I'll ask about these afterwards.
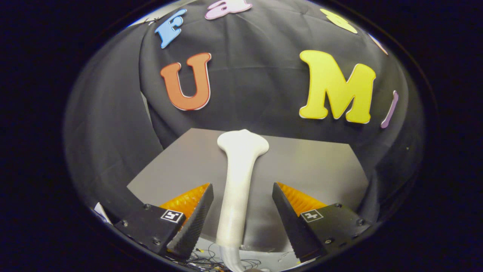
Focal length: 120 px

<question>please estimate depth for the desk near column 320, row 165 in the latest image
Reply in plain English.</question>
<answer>About 19.5 centimeters from the camera.</answer>
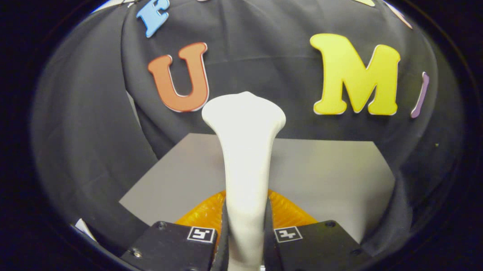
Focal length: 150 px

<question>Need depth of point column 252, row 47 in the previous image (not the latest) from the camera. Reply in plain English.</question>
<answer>Approximately 31.5 centimeters.</answer>
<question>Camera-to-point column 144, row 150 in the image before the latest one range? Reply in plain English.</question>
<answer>That's 51.0 centimeters.</answer>
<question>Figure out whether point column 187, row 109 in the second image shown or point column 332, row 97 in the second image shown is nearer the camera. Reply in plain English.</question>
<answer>The nearer one is point column 332, row 97 in the second image shown.</answer>
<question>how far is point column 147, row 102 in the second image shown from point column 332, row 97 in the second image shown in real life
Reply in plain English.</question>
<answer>About 71.1 centimeters, straight-line.</answer>
